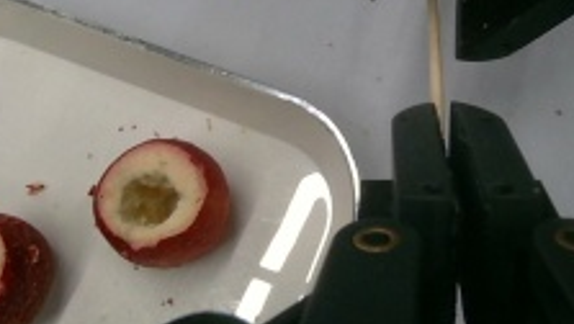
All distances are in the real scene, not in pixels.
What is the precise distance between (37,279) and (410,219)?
105 millimetres

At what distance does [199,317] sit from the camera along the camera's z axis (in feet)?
0.21

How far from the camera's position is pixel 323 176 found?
151mm

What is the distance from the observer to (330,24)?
0.17 meters

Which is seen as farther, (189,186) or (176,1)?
(176,1)

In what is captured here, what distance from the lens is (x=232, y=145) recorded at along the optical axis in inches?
6.26

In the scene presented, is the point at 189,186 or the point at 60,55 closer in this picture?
the point at 189,186

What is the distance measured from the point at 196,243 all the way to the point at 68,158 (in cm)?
5.2

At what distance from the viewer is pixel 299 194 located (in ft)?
0.50

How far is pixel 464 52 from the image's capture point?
125 mm

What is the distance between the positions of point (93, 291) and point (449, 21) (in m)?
0.12

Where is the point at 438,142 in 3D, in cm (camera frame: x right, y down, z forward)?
(2.4, -0.3, 8.7)

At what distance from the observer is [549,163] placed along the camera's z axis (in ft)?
0.47

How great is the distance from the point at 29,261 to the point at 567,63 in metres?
0.15

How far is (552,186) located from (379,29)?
6.7 centimetres

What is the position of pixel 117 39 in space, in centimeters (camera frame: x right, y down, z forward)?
(-4.4, -3.3, 15.6)

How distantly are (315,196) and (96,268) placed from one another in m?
0.06

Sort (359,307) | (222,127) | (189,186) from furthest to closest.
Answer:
(222,127), (189,186), (359,307)

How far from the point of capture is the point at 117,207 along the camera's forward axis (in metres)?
0.14

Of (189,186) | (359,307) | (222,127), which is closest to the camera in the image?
(359,307)

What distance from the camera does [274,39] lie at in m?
0.17

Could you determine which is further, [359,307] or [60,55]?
[60,55]

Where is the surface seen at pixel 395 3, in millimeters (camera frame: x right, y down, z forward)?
(33, -48, 165)
